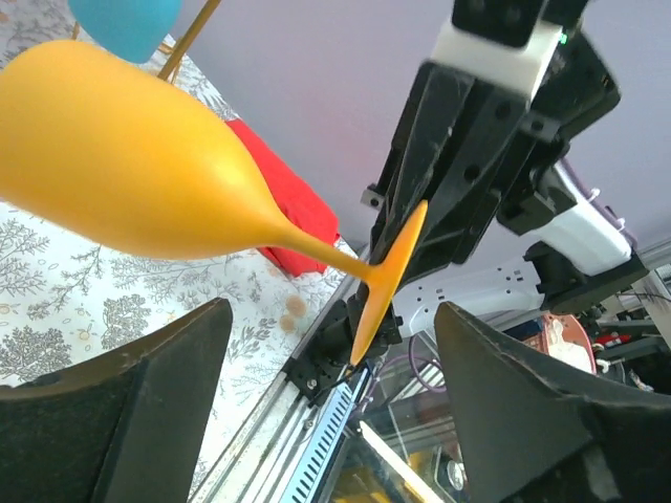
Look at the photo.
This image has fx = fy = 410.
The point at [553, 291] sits 20 inches from the camera.
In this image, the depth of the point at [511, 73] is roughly 8 inches.
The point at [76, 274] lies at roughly 18 inches from the camera.
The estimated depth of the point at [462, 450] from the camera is 5 inches.
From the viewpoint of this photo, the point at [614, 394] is 3 inches away.
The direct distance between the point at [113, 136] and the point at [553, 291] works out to 20 inches.
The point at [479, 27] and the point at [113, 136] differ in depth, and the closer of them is the point at [113, 136].
